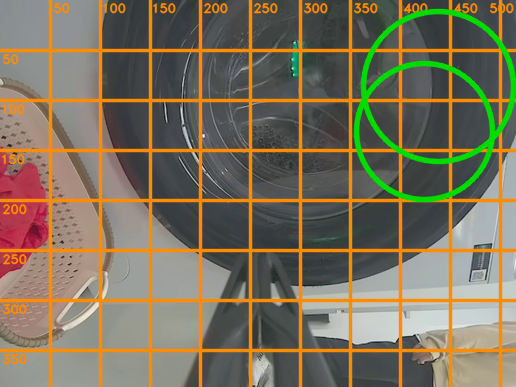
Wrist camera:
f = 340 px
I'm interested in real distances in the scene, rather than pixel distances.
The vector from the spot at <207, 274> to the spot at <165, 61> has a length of 33 centimeters.
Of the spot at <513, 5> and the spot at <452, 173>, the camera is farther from the spot at <452, 173>.
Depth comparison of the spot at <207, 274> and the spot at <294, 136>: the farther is the spot at <207, 274>.
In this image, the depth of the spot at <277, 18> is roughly 44 centimeters.
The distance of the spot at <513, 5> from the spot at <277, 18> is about 25 centimeters.
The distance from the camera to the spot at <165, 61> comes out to 43 centimeters.
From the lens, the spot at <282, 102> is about 48 centimeters away.
